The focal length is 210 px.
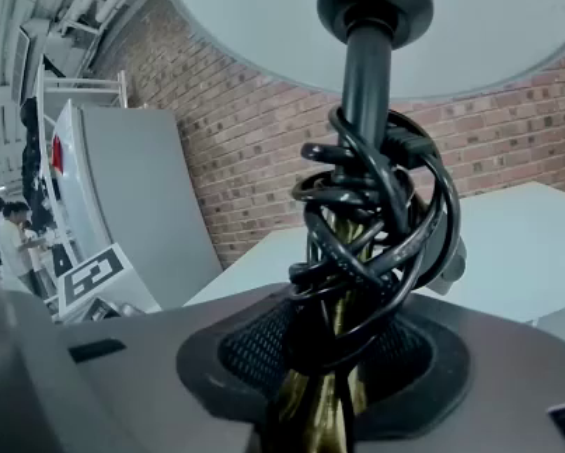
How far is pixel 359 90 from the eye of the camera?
0.209 ft

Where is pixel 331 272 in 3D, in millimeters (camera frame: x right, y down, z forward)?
(19, 18, 82)

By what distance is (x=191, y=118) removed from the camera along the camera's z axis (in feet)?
3.530

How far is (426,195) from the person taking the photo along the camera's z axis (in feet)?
2.309

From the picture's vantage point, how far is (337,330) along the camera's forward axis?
89 mm

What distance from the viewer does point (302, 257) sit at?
748mm

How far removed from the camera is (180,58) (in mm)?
972

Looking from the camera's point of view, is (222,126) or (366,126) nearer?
(366,126)

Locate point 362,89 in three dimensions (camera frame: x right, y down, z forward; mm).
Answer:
(28, -50, 63)

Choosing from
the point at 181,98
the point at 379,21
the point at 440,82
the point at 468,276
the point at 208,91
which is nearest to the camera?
the point at 379,21

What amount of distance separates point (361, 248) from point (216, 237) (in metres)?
1.312

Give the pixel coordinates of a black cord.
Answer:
(369, 216)

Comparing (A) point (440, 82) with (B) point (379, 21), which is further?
(A) point (440, 82)

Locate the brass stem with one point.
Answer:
(307,435)

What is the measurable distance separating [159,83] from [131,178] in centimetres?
72.0

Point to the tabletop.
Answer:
[550, 230]

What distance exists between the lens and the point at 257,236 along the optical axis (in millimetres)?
1161

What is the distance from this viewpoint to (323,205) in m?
0.080

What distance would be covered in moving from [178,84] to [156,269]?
1.005 meters

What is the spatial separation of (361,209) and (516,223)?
676mm
